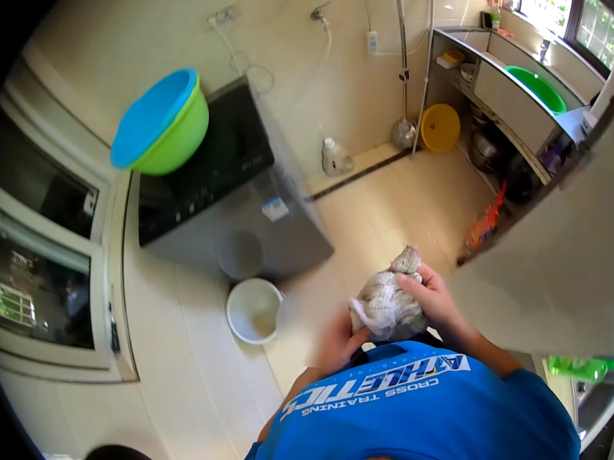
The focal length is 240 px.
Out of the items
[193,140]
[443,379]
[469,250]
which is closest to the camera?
[443,379]

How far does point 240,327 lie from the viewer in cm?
111.9

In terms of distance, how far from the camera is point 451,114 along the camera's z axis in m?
1.260

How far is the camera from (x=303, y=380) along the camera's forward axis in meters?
0.309

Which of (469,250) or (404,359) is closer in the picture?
(404,359)

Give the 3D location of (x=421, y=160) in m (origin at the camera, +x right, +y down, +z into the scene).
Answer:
(0.792, -0.499, 1.478)

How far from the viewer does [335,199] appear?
4.886 feet

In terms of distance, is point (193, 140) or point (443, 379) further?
point (193, 140)

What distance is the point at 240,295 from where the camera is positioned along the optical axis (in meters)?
1.180

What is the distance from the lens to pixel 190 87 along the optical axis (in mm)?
487

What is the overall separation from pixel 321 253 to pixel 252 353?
0.694 m

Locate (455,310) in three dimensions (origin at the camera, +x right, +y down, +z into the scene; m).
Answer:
(0.208, 0.115, 0.273)

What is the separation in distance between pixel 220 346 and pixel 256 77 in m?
1.189

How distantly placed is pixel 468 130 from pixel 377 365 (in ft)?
5.725

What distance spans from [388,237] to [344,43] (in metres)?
1.089

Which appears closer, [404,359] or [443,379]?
[443,379]

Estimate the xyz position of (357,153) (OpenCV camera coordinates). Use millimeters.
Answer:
(350, -549, 1605)

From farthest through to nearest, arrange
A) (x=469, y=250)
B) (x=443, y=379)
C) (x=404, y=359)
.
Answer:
(x=469, y=250) > (x=404, y=359) > (x=443, y=379)

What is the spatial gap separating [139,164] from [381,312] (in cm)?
64.5

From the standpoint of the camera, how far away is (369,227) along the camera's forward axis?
137.0cm

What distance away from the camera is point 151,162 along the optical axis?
49.9 centimetres

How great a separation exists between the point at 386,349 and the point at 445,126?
1628 millimetres

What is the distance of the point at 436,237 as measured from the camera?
131.7cm
